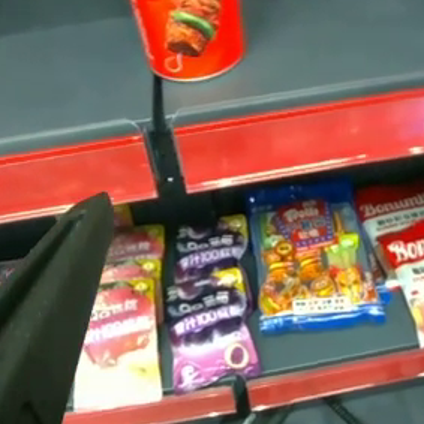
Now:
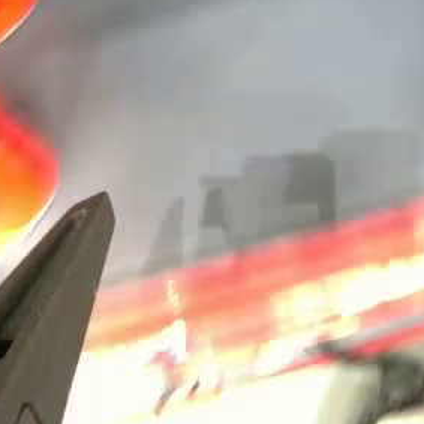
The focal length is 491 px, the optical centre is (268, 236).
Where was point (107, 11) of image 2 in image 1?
out of view
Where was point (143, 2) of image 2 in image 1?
out of view
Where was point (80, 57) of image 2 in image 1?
out of view
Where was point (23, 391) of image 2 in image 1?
on the gripper
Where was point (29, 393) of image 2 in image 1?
on the gripper
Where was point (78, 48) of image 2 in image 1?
out of view
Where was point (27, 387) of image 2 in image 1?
on the gripper
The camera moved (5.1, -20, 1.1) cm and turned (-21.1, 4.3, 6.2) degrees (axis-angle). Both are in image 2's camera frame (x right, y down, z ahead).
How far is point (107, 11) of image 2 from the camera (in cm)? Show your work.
Same point in image 1: out of view, so can't triangulate
Depth by eye ≈ 27.8 cm
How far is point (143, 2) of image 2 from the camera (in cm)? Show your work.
Same point in image 1: out of view, so can't triangulate
Depth by eye ≈ 27.8 cm
